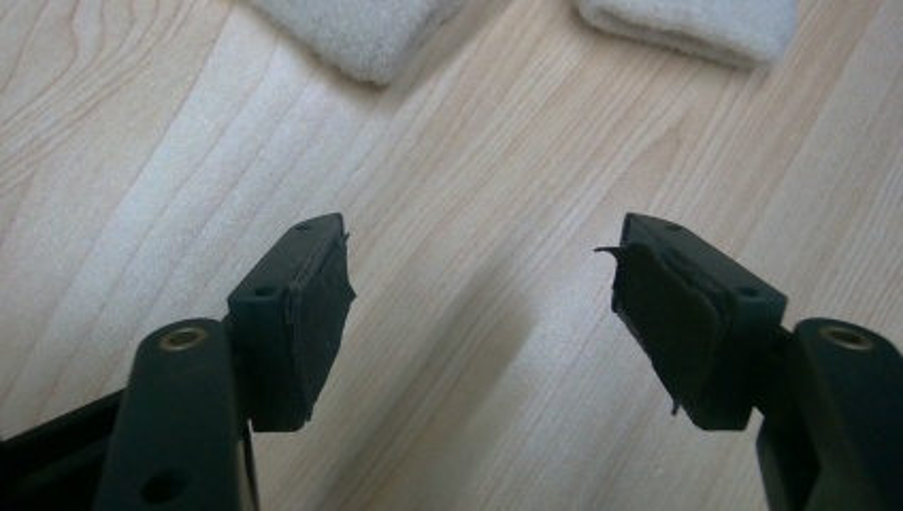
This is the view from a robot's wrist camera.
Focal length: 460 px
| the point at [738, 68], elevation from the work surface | 0 millimeters. |
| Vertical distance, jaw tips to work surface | 22 millimeters. |
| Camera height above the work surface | 130 millimeters. |
